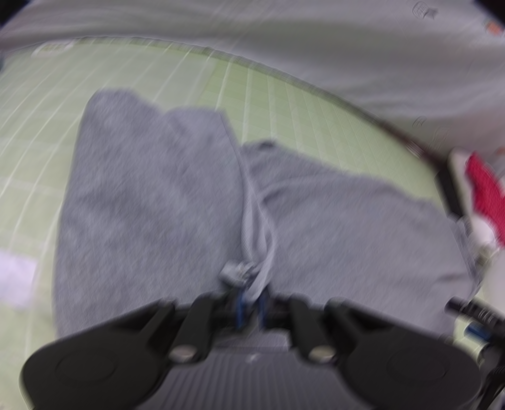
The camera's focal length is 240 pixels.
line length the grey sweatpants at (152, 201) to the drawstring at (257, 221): 77 mm
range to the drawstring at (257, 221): 172 mm
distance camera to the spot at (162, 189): 155 mm
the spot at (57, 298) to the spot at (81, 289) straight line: 19 mm
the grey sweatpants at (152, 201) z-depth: 147 mm
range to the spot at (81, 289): 109 mm
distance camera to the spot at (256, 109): 292 mm
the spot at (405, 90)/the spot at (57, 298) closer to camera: the spot at (57, 298)
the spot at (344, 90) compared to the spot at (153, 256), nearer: the spot at (153, 256)
